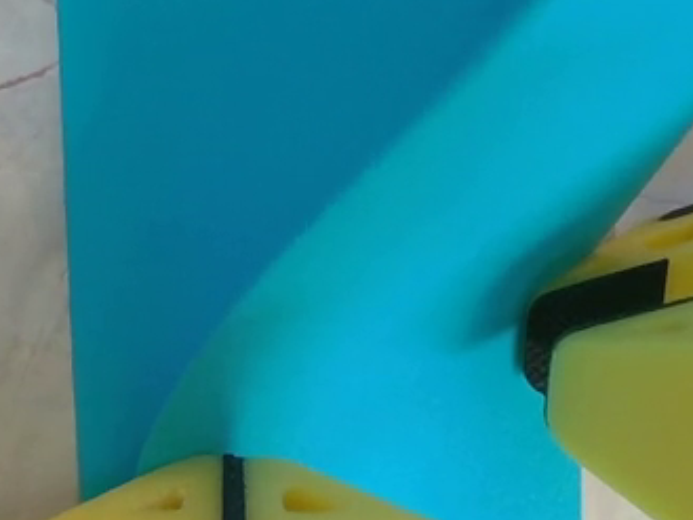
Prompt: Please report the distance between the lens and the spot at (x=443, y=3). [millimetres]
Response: 112

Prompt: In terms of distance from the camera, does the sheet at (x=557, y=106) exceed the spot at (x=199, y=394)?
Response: Yes.

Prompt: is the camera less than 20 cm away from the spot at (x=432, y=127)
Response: Yes.

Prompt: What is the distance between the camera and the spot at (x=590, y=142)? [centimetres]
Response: 14.4

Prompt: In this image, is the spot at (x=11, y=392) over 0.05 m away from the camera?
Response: Yes.

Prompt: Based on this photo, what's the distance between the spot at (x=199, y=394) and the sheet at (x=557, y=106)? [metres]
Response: 0.076

